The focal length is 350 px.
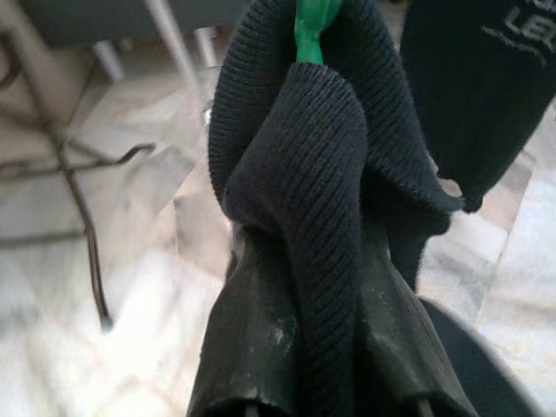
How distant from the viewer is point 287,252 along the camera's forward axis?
0.065 m

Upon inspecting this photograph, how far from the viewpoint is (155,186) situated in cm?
105.4

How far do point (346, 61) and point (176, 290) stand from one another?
2.806ft

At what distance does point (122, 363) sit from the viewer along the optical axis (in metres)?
0.772

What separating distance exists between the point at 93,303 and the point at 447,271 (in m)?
0.875

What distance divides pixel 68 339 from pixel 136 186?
17.92 inches

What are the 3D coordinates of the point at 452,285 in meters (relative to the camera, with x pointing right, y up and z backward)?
(0.420, -0.181, -0.840)

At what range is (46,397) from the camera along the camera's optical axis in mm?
749

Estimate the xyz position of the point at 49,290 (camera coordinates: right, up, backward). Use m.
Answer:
(-0.580, -0.202, -0.875)

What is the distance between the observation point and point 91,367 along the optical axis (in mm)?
772

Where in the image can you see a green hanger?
(311, 30)

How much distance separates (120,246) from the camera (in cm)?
93.5

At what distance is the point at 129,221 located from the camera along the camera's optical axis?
979 millimetres

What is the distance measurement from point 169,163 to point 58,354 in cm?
59.4

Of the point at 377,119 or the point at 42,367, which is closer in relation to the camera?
the point at 377,119

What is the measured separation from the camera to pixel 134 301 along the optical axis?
0.847 m

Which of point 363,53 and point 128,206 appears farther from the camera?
point 128,206

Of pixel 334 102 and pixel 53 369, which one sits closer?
pixel 334 102
